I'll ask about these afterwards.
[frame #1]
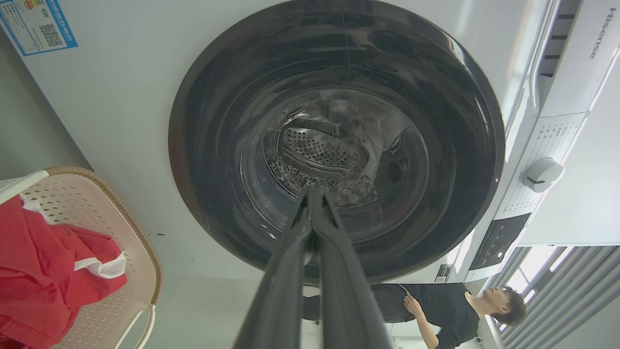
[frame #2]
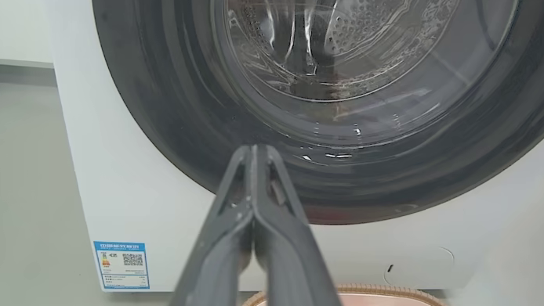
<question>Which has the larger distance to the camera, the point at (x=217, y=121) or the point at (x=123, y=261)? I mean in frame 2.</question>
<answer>point at (x=123, y=261)</answer>
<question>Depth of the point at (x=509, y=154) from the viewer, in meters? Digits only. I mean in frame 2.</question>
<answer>0.459</answer>
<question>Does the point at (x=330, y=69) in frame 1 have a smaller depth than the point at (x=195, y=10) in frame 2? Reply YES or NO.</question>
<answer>YES</answer>
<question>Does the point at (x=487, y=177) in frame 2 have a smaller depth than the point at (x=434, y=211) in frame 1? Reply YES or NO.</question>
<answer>NO</answer>
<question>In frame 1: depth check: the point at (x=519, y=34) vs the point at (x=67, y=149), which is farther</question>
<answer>point at (x=67, y=149)</answer>
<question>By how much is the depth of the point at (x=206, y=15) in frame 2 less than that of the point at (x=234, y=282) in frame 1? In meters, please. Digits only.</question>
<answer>0.233</answer>
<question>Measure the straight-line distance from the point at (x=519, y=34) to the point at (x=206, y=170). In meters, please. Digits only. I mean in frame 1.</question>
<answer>0.436</answer>
